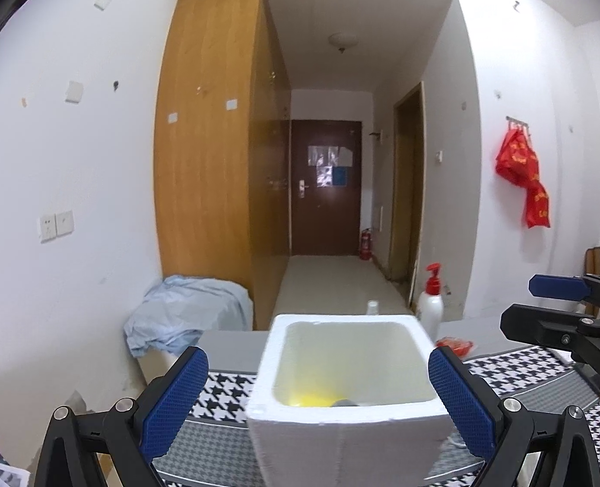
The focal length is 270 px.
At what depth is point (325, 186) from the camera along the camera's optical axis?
383.2 centimetres

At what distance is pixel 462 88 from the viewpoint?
1240 millimetres

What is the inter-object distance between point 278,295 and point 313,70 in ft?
9.057

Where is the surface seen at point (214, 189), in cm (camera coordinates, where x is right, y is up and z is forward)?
(-46.5, 30.2, 138.7)

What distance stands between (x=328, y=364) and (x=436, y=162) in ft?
6.199

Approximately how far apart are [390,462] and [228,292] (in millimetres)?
1283

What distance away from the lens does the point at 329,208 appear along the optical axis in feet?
12.783

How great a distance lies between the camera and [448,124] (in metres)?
1.510

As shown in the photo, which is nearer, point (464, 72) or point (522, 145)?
point (522, 145)

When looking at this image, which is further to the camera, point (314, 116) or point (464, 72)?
point (314, 116)

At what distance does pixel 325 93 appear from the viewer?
139.54 inches

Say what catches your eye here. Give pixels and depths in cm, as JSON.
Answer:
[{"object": "crumpled pale-blue sheet", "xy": [186, 311], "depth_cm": 116.5}]

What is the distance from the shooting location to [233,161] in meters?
1.350

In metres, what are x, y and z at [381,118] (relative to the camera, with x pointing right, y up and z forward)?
(1.051, 1.689, 3.160)

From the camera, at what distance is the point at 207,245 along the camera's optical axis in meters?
1.458

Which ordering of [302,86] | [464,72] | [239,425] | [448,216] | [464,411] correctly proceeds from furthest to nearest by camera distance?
[302,86] > [448,216] > [464,72] > [239,425] > [464,411]

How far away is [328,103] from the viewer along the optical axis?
11.739 feet

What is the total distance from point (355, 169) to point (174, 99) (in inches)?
115.62
